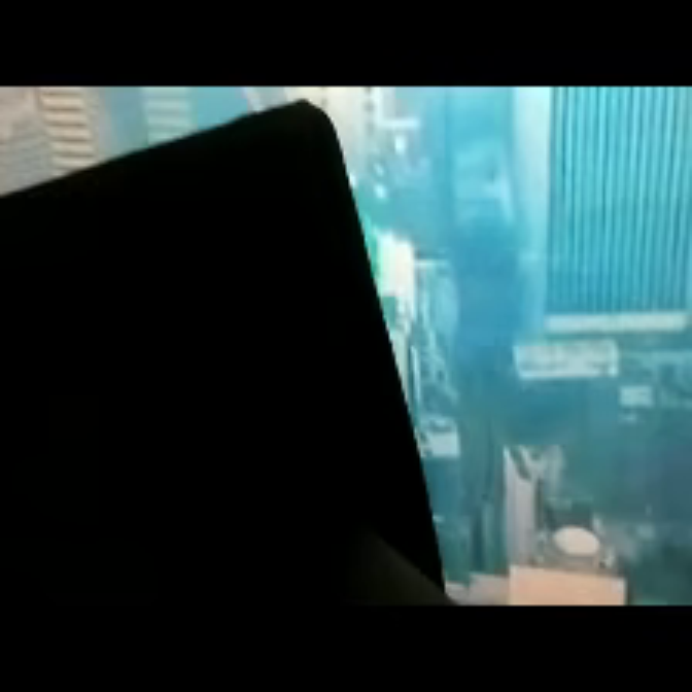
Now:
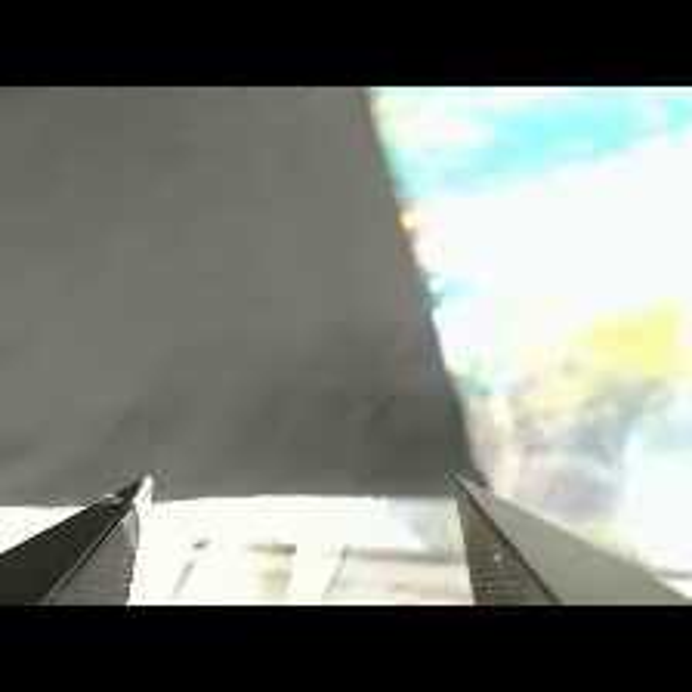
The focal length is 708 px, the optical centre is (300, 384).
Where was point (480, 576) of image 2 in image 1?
on the gripper
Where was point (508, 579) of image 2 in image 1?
on the gripper
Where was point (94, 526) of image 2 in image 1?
on the gripper
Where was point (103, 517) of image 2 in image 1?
on the gripper
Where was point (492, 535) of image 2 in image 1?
on the gripper
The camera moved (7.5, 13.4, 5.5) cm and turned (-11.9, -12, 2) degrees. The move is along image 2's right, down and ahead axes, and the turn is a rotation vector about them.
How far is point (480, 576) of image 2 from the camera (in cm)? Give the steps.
In image 1: it moves with the camera, so can't triangulate
Depth by eye ≈ 17.5 cm
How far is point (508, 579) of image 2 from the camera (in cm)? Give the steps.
In image 1: it moves with the camera, so can't triangulate
Depth by eye ≈ 15.7 cm
